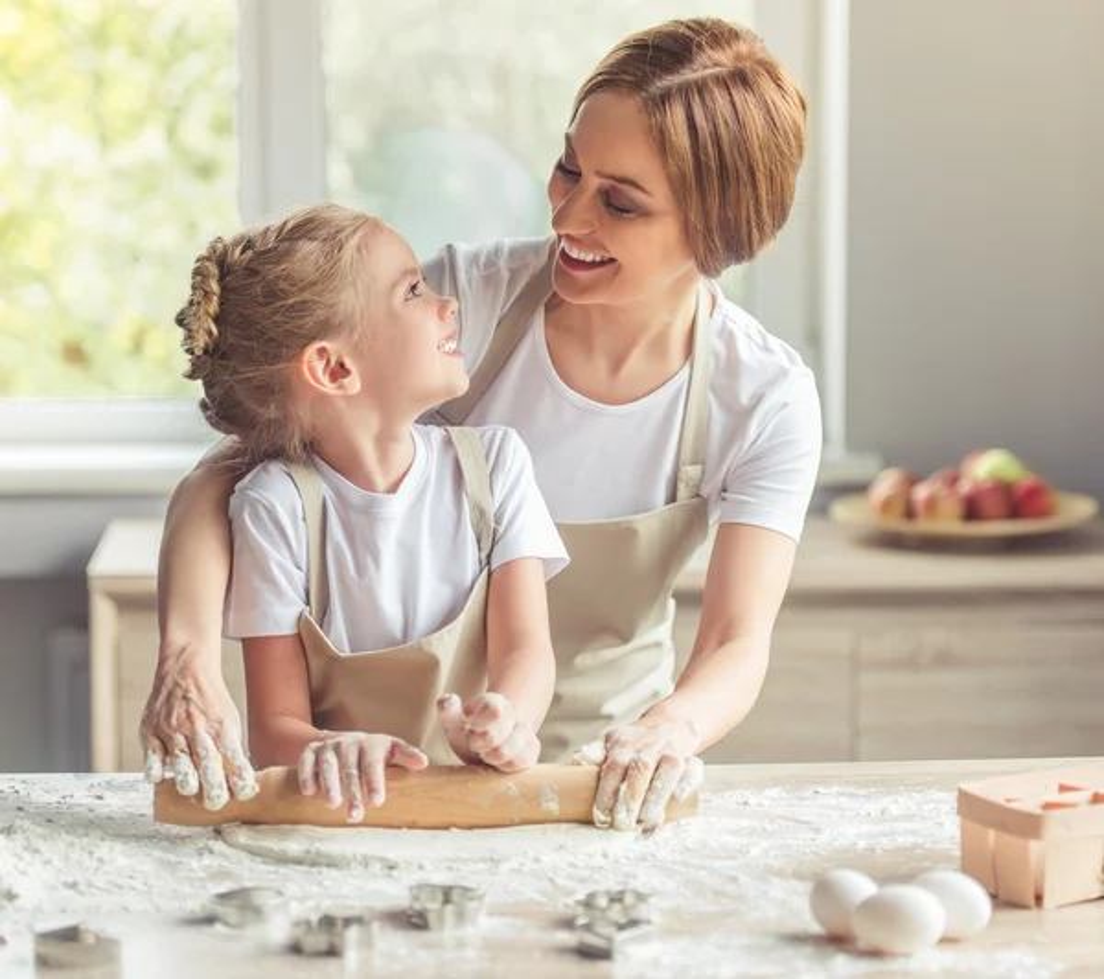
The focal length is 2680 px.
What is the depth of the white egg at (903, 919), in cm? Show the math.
Edge pixels: (850, 919), (945, 919)
Actual size across the line of sight ~ 6.1 cm
Apparent size = 945 - 850 = 95 px
Depth = focal length * actual size / apparent size = 2680 * 6.1 / 95 = 172.1 cm
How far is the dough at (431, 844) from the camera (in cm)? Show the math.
Edge pixels: (231, 847), (639, 847)
Actual size across the line of sight ~ 29.5 cm
Apparent size = 639 - 231 = 408 px
Depth = focal length * actual size / apparent size = 2680 * 29.5 / 408 = 193.8 cm
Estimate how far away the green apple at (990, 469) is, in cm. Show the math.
Edge pixels: (961, 463), (1030, 474)
Actual size across the line of sight ~ 8.9 cm
Apparent size = sqrt((1030 - 961)**2 + (474 - 463)**2) = 70 px
Depth = focal length * actual size / apparent size = 2680 * 8.9 / 70 = 340.7 cm
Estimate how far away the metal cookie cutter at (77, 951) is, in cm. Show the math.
Edge pixels: (33, 951), (121, 951)
Actual size across the line of sight ~ 5.7 cm
Apparent size = 121 - 33 = 88 px
Depth = focal length * actual size / apparent size = 2680 * 5.7 / 88 = 173.6 cm
